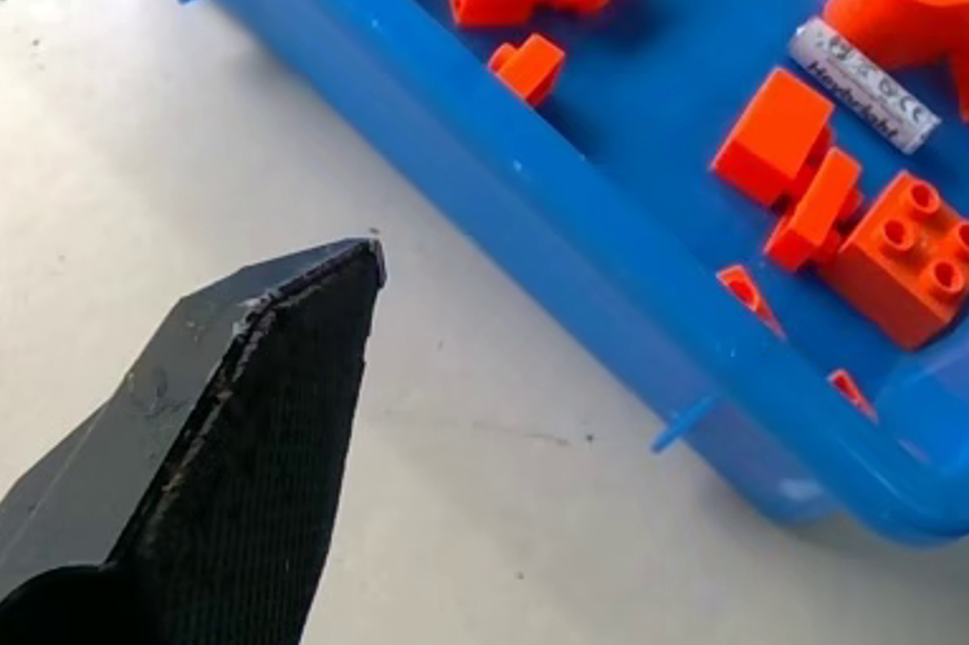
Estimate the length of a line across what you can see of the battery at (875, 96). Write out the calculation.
Real size ≈ 4.4 cm
Edges: (797, 31), (927, 140)
Size in the image = √((927 - 797)² + (140 - 31)²) = 170 px
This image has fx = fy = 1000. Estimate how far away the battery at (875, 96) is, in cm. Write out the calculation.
Depth = focal length · real size / size in the image = 1000 · 4.4 / 170 = 25.9 cm
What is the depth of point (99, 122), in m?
0.20
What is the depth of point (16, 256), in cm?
18.3
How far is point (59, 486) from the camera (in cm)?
6.1
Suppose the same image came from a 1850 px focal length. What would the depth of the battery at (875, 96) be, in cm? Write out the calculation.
Depth = focal length · real size / size in the image = 1850 · 4.4 / 170 = 47.9 cm
